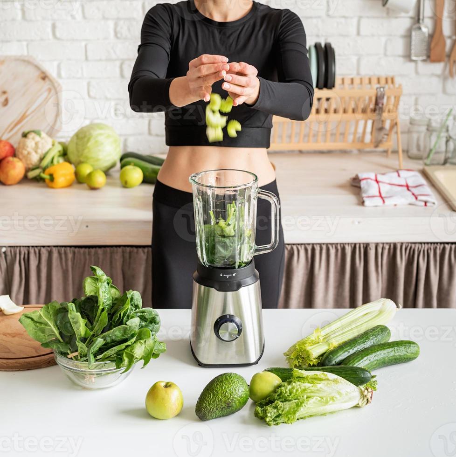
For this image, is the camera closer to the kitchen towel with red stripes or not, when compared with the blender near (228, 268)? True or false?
false

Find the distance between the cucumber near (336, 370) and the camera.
1.58 m

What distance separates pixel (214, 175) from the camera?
1.77 m

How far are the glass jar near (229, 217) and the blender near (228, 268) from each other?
0.10 m

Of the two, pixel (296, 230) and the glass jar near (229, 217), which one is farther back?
pixel (296, 230)

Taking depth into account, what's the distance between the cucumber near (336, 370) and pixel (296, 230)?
1.01 m

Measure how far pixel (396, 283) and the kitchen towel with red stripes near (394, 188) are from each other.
0.30 m

